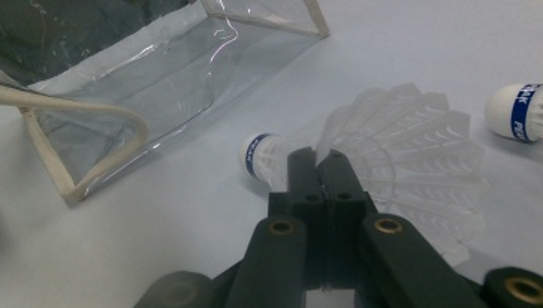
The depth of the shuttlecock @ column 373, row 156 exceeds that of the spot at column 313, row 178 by 47 mm.
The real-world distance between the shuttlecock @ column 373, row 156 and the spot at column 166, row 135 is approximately 163 mm.
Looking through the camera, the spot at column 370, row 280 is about 70 mm away.
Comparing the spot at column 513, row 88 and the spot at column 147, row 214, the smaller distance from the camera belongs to the spot at column 513, row 88.
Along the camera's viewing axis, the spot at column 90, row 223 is 201 mm out.
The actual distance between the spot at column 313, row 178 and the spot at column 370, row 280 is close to 33 mm.
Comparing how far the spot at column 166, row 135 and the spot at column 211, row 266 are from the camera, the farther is the spot at column 166, row 135.
